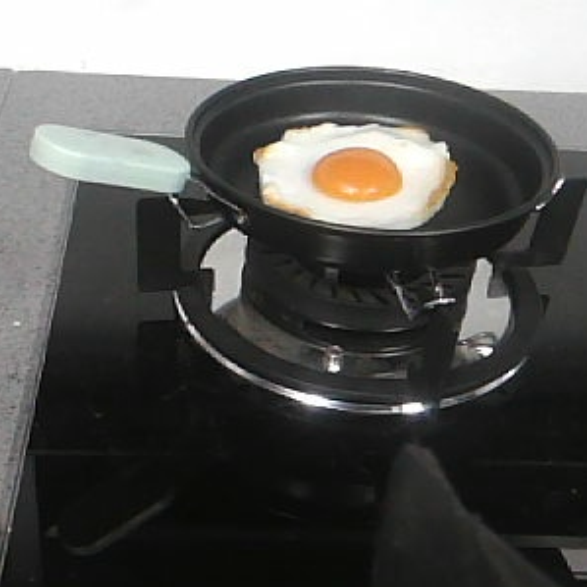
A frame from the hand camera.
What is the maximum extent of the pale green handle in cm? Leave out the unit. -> 6.4
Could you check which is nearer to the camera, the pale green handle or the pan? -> pale green handle
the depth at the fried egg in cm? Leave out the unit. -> 42.8
